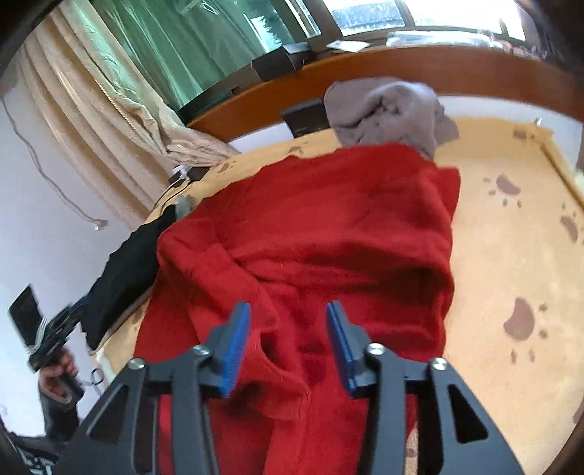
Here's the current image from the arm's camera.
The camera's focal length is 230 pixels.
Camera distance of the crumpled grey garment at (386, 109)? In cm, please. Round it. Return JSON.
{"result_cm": 27}

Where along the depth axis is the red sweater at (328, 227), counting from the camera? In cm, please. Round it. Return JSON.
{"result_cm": 26}

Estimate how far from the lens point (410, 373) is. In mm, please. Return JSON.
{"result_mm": 64}

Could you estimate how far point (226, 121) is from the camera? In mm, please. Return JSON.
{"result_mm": 538}

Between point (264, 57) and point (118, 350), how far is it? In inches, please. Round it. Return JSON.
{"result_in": 26}

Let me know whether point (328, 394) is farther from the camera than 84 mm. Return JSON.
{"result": true}

